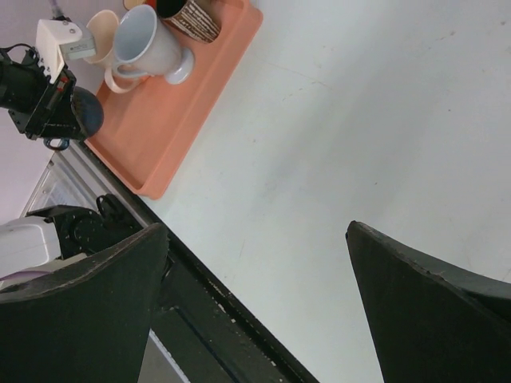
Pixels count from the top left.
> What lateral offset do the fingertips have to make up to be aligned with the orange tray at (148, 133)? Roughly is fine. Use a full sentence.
Seen from the wrist camera, the orange tray at (148, 133) is offset from the fingertips by 19 centimetres left.
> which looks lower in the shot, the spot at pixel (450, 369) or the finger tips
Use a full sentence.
The spot at pixel (450, 369) is lower in the shot.
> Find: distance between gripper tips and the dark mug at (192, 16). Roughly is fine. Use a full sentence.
Right now, the dark mug at (192, 16) is 40 centimetres from the gripper tips.
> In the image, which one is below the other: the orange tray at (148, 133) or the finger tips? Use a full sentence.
In the image, the finger tips are below the orange tray at (148, 133).
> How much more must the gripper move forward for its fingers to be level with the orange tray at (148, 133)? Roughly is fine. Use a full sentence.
Measured along the approach axis, the fingertips are short of the orange tray at (148, 133) by 34 centimetres.
